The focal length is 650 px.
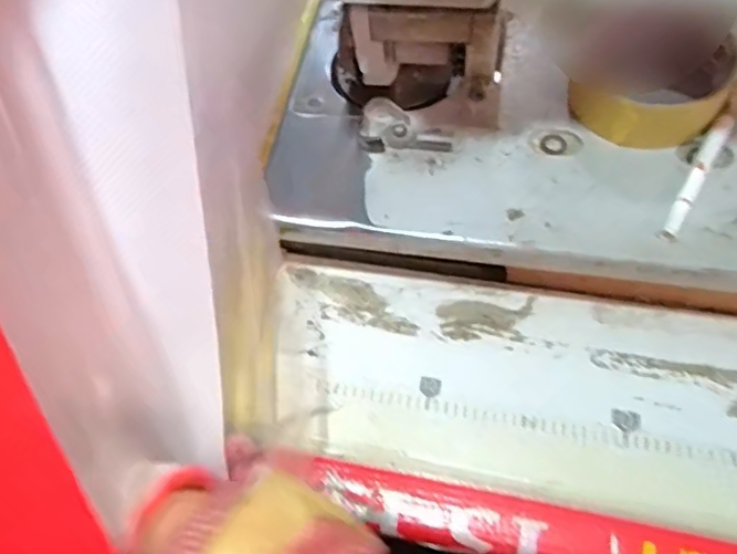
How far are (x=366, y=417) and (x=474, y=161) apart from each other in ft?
0.49

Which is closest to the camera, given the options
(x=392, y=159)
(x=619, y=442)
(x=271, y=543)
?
(x=271, y=543)

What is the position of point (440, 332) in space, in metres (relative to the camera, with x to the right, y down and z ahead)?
(0.040, 0.031, 0.368)

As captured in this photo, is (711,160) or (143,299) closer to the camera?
(143,299)

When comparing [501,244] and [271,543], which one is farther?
[501,244]

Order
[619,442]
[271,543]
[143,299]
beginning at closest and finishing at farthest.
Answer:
[271,543]
[143,299]
[619,442]

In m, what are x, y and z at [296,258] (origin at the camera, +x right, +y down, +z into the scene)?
(-0.044, -0.011, 0.399)

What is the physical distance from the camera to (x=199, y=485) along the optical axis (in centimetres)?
26.3

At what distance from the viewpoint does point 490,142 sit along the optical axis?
14.39 inches

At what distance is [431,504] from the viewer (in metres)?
0.32

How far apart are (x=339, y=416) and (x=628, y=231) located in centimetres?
17.5

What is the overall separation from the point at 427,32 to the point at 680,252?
0.534ft

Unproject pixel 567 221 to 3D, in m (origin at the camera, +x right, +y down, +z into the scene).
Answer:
(0.101, -0.028, 0.335)

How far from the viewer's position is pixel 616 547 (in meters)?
0.30

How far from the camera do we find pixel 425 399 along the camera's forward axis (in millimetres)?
350

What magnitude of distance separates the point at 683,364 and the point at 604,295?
54 mm

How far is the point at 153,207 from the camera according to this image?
0.28 m

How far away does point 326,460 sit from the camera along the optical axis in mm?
332

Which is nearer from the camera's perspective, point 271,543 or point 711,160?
point 271,543

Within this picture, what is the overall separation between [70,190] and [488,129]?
223 mm

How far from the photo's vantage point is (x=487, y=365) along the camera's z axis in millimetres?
356

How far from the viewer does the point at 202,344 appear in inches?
12.03

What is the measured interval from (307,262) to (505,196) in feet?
0.41
